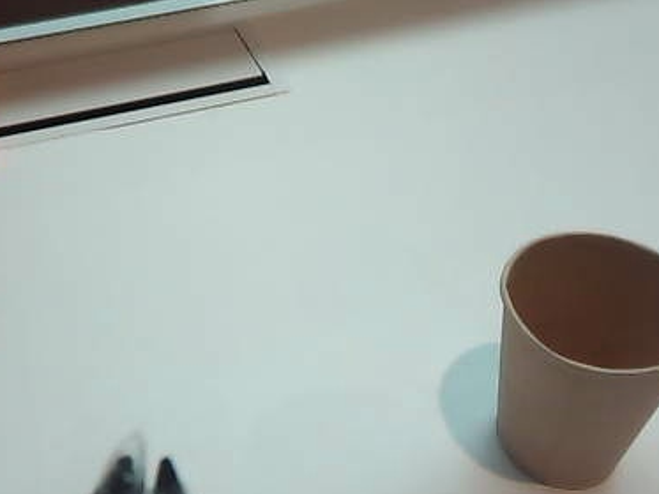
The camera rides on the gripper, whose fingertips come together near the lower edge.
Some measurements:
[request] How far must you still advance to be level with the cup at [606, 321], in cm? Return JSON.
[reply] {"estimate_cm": 21.0}
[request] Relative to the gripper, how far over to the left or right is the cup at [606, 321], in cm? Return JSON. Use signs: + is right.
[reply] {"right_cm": 17.5}
